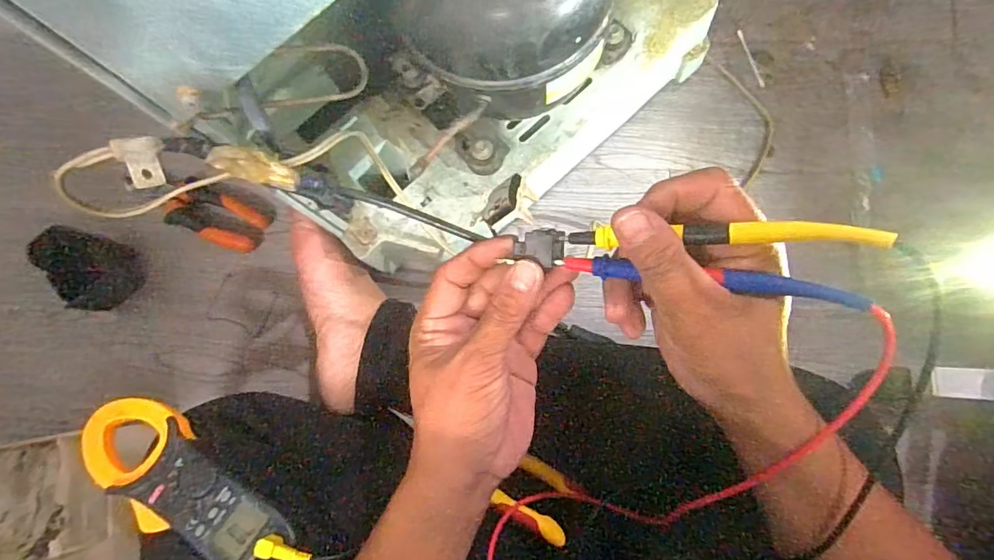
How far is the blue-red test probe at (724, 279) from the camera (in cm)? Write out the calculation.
Opposite edges: (564, 261), (871, 299)
True span ≈ 15.3 cm
Apparent span = √((871 − 564)² + (299 − 261)²) = 309 px
Focal length ≈ 520 px
Distance = focal length × true span ÷ apparent span = 520 × 15.3 ÷ 309 = 25.7 cm
